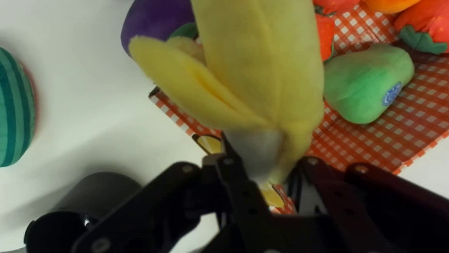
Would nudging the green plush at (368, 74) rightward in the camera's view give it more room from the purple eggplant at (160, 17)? Yes
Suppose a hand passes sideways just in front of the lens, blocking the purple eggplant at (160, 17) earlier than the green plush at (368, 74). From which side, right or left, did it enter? Left
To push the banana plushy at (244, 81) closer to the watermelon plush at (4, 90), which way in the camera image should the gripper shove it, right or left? Left
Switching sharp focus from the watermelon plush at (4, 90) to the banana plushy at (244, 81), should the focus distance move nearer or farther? Nearer
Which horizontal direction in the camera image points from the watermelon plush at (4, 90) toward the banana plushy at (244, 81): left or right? Right
